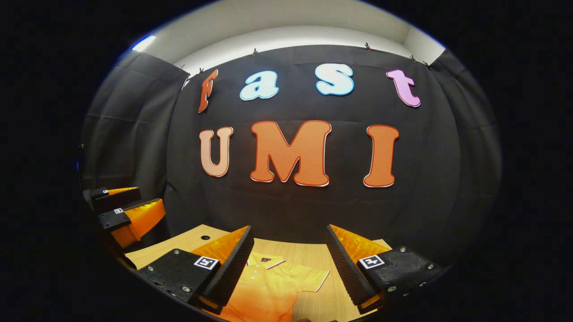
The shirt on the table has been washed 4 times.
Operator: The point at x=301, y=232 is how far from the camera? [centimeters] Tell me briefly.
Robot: Roughly 62.4 centimeters.
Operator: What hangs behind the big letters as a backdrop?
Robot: A black curtain
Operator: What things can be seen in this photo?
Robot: There are gripper fingers with black and white markers, a yellow and orange shirt, a wooden table, and large colourful letters on a black curtain.
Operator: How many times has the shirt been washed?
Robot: The shirt has been washed 4 times.
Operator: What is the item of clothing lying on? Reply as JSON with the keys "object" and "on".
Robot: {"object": "polo shirt", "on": "wooden table"}
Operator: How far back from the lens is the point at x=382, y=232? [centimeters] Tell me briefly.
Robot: Around 54.1 centimeters.
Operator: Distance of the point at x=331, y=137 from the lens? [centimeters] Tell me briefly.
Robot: 57.2 centimeters.
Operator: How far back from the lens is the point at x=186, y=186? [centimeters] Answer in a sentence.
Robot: It's about 71.3 centimeters away.
